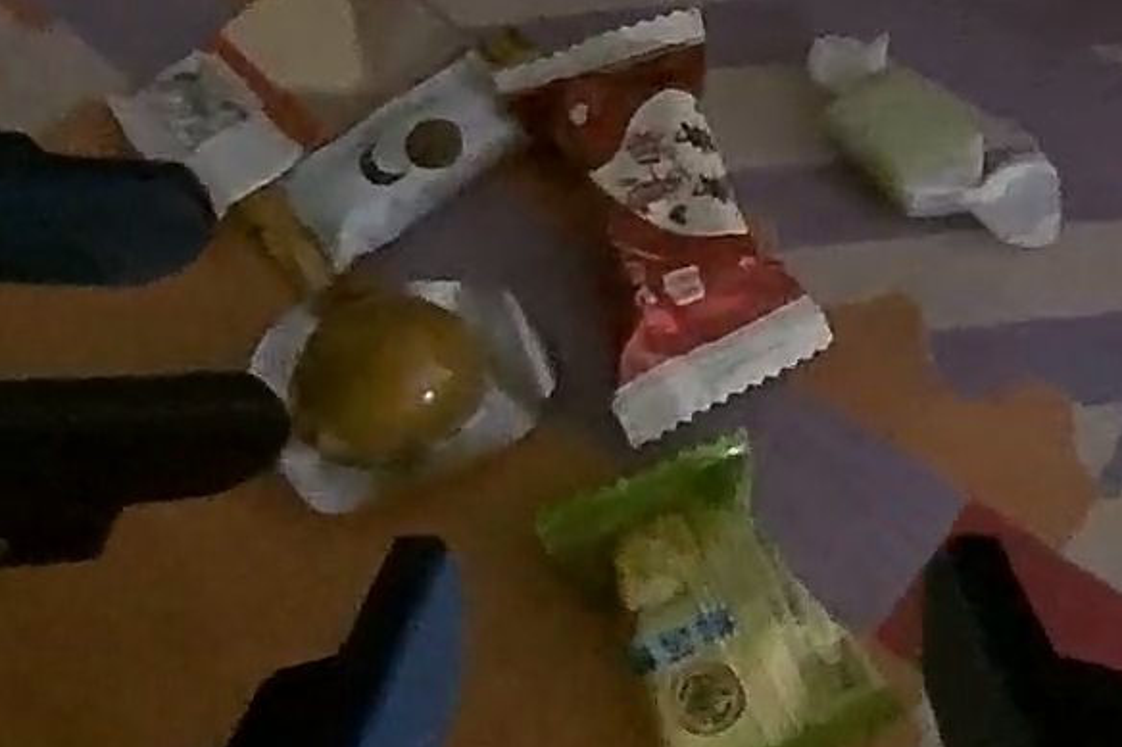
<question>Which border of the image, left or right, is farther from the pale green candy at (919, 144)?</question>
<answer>left</answer>
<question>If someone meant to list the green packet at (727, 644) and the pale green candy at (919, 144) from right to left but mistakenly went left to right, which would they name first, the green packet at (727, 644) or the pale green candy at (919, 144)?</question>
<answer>the green packet</answer>
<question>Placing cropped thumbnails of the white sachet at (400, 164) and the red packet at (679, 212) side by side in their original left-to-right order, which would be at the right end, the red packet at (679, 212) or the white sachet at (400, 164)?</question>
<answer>the red packet</answer>
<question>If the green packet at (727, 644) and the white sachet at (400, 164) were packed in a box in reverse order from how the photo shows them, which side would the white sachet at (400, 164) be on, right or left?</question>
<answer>right</answer>
